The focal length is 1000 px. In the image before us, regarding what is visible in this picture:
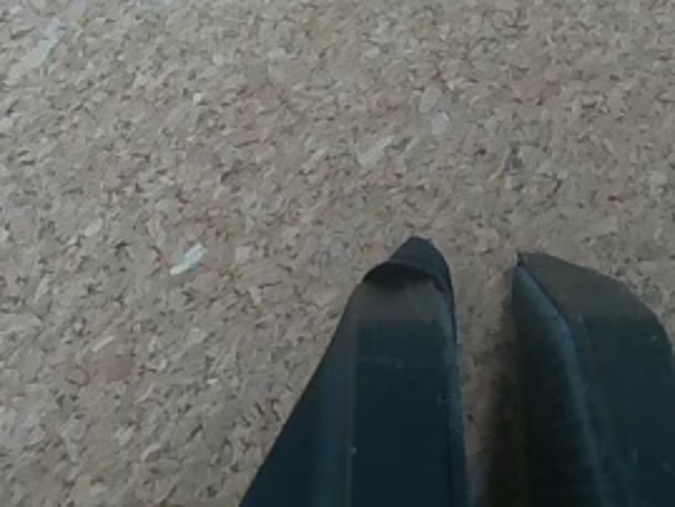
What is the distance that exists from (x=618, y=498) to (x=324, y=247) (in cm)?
5.2

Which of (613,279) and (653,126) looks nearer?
(613,279)

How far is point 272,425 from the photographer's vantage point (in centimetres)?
10.0

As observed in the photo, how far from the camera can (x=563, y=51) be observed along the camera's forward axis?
12.3cm

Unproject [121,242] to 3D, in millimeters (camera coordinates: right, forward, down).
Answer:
(-24, 114, -1)

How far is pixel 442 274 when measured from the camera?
101mm

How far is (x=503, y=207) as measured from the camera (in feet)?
0.365

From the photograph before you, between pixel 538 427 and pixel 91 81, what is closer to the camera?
pixel 538 427

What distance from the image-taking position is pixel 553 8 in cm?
12.7

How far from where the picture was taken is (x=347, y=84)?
12.4cm

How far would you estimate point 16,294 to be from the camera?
0.368 ft

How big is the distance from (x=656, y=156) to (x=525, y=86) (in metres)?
0.018

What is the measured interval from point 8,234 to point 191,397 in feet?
0.104

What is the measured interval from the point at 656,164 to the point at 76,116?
0.071 metres

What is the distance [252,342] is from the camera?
10.6 cm

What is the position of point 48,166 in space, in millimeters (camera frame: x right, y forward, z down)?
(-35, 122, -11)

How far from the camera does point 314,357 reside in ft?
0.341

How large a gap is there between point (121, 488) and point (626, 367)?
5.0 cm

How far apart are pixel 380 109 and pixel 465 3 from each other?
0.069ft

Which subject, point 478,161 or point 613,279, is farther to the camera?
point 478,161

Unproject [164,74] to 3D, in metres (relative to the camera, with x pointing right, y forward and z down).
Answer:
(-0.022, 0.128, -0.023)
